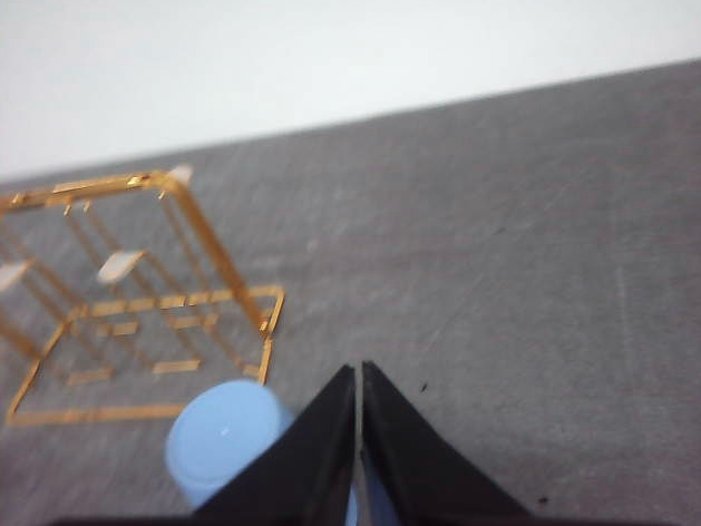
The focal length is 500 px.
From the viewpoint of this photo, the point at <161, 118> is 74.8 cm away.
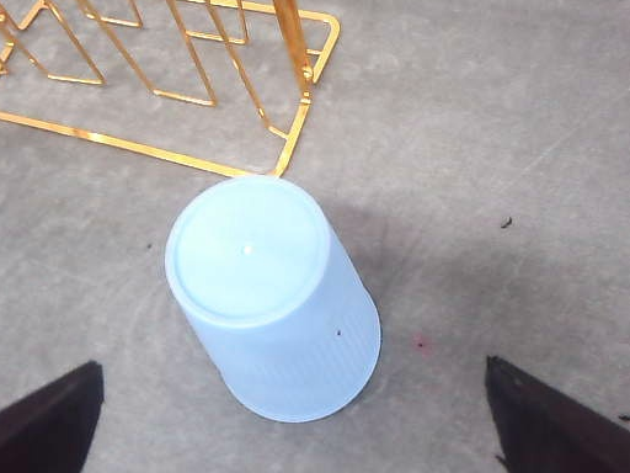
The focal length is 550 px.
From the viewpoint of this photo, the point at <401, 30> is 35.7 cm away.
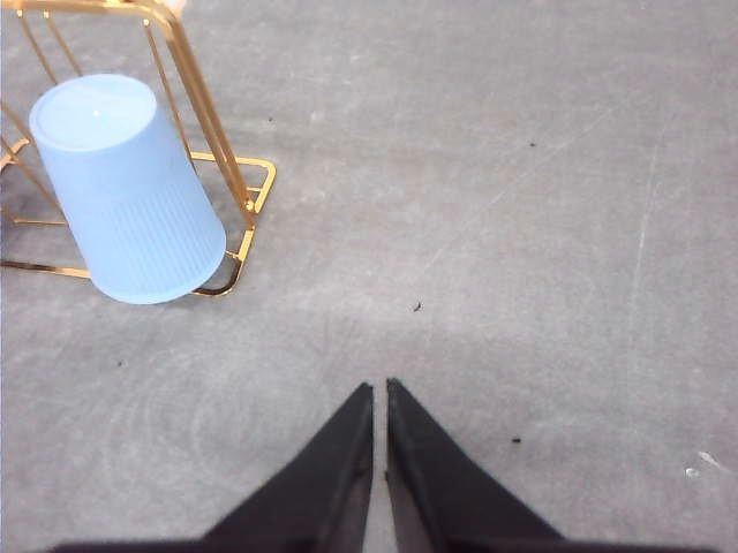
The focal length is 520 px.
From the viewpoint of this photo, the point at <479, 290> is 35.6 cm away.
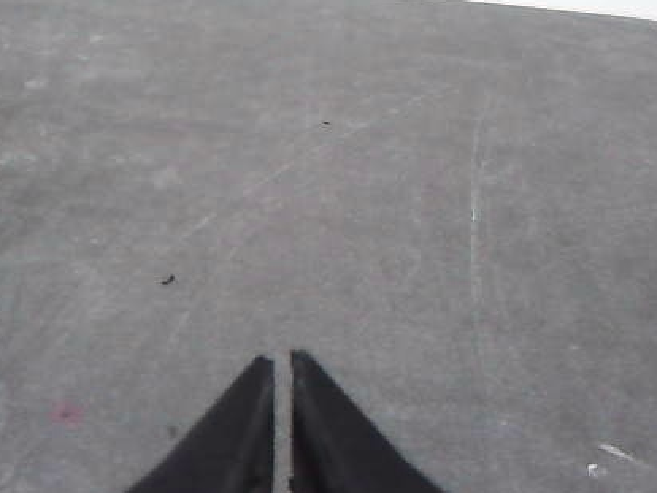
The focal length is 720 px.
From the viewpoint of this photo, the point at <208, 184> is 37.5 cm away.
